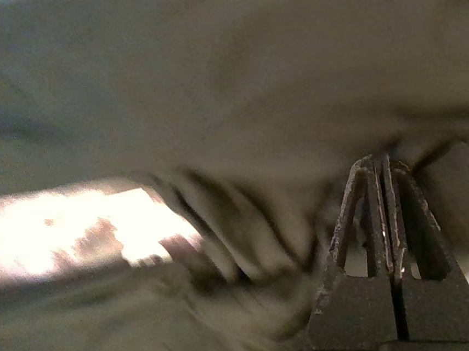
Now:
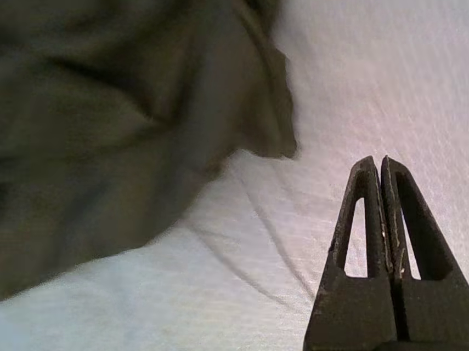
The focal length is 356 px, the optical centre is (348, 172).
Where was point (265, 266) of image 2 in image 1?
out of view
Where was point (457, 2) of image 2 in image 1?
out of view
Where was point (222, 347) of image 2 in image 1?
out of view
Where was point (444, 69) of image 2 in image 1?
out of view
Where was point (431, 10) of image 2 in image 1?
out of view
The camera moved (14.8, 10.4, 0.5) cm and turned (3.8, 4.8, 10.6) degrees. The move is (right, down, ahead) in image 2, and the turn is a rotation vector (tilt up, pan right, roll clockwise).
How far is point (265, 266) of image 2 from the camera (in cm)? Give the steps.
In image 1: out of view, so can't triangulate
Depth ≈ 21.3 cm
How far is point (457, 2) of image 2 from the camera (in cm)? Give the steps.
In image 1: out of view, so can't triangulate
Depth ≈ 20.3 cm
